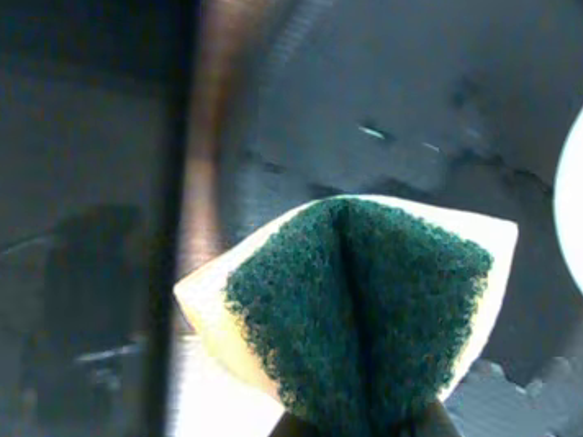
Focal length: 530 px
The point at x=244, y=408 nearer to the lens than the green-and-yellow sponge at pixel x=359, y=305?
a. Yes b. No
b.
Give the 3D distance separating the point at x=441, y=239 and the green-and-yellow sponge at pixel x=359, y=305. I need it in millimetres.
17mm
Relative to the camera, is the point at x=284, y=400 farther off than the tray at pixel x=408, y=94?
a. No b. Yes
a.
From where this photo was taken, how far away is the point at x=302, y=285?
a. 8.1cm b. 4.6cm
a.
